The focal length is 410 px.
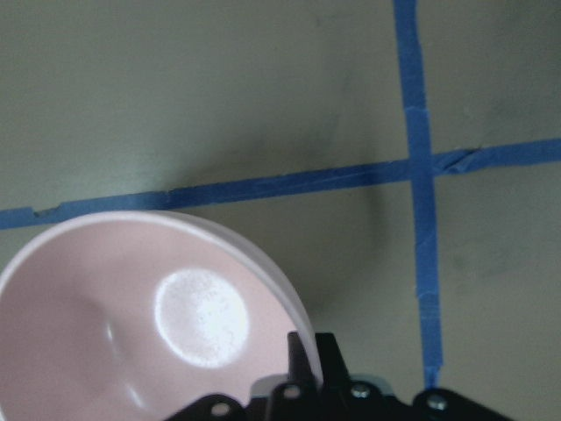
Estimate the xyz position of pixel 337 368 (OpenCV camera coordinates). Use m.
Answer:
(0.018, 0.050, 0.129)

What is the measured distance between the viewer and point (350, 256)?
0.194 m

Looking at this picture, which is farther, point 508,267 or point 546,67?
point 508,267

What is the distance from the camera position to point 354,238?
19.2 cm

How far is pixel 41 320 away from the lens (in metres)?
0.152

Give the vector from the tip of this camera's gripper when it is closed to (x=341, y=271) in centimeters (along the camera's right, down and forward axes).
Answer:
(1.7, -2.9, 3.6)

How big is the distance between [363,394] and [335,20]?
0.143 metres

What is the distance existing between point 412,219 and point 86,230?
136mm

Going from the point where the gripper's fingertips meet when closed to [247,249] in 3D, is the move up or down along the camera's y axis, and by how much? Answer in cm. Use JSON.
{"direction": "up", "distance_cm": 4.4}

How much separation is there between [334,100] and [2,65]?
0.505ft

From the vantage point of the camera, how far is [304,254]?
0.642 ft

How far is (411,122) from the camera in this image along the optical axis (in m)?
0.177

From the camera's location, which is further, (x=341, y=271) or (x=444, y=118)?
(x=341, y=271)

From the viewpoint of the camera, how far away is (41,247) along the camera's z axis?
0.135 metres

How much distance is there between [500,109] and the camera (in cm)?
17.2

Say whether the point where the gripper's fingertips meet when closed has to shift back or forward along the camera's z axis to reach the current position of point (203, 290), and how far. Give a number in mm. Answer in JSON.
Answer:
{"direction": "forward", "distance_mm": 22}

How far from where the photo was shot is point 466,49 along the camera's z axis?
16.8 centimetres

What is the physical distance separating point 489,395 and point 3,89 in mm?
280

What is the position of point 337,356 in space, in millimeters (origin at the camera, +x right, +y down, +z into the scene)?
(19, 49, 137)

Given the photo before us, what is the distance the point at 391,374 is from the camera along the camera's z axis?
207 mm

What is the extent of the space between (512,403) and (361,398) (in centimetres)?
14.2

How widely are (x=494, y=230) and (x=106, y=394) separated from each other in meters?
0.185

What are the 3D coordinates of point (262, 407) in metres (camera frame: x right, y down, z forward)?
(-0.005, 0.054, 0.113)

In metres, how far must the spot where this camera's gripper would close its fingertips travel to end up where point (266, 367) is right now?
0.027
